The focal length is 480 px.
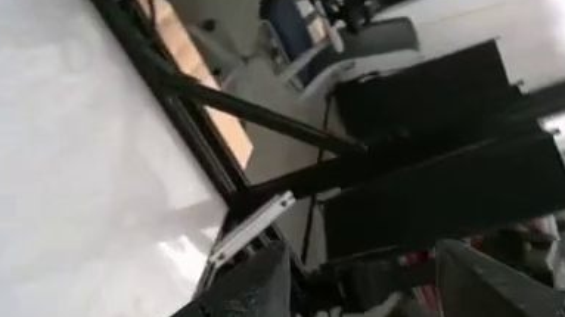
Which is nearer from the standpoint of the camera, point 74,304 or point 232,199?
point 74,304

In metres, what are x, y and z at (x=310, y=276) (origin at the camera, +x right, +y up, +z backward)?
(0.053, -0.219, -0.875)

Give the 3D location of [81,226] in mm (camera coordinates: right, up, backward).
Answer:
(-196, -67, -482)

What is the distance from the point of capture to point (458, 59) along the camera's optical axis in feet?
15.033

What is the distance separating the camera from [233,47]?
8.903 feet

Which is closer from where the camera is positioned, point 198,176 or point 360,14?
point 198,176

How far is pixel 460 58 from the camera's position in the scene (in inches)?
180.29

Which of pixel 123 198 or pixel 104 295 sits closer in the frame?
pixel 104 295

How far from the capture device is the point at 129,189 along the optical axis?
56.0 centimetres

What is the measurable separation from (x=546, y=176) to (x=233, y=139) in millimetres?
2798

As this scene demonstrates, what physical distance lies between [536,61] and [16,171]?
4.846 m

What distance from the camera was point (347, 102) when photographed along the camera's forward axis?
4853 mm

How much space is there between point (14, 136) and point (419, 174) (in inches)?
134.88

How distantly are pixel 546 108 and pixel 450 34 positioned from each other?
428.1 centimetres

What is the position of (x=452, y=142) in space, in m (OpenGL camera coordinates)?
(0.224, 0.021, -0.616)

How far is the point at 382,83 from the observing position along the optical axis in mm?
4822

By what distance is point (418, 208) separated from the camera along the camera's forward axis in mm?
3324

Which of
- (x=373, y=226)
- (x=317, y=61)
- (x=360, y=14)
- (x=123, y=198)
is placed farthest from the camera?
(x=373, y=226)

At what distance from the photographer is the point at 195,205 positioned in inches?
26.42

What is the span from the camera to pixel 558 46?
4.294m

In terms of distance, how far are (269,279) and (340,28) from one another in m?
2.270

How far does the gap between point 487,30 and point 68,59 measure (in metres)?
4.556

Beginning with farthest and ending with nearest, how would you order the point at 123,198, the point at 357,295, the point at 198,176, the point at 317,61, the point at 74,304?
1. the point at 317,61
2. the point at 357,295
3. the point at 198,176
4. the point at 123,198
5. the point at 74,304
